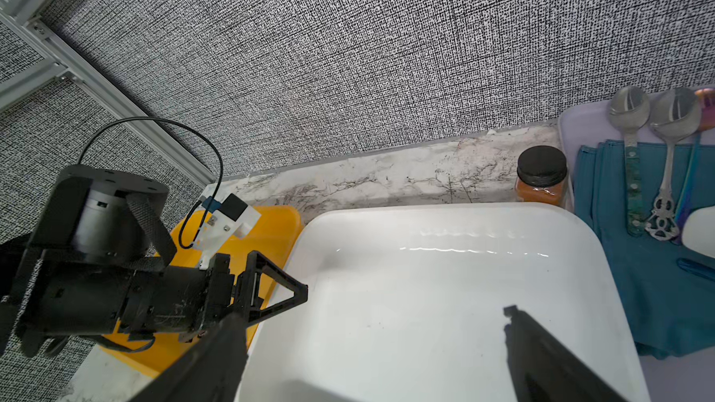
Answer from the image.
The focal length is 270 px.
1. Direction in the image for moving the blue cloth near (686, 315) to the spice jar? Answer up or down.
up
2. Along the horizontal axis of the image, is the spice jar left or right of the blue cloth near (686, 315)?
left
